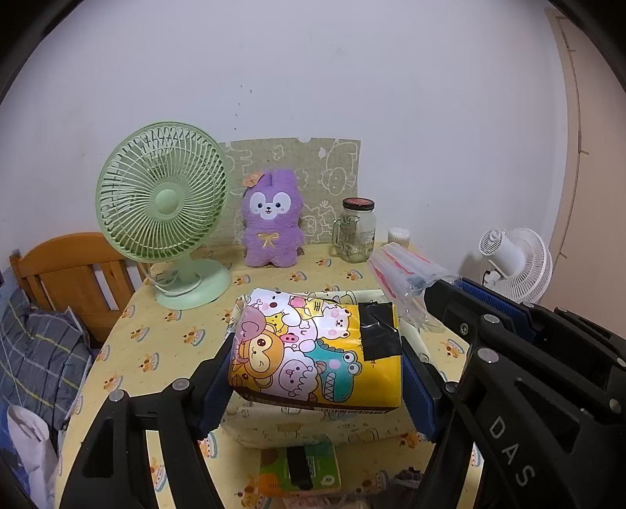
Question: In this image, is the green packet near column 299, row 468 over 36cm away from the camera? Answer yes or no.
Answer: no

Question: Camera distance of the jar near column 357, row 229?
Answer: ~52.1cm

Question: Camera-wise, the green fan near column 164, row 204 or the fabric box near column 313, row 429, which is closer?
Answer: the fabric box

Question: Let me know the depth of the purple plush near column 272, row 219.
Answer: ~49.5cm

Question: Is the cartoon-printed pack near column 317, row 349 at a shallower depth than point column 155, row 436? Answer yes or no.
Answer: yes

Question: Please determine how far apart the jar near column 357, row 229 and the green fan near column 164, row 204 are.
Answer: ~38.8cm

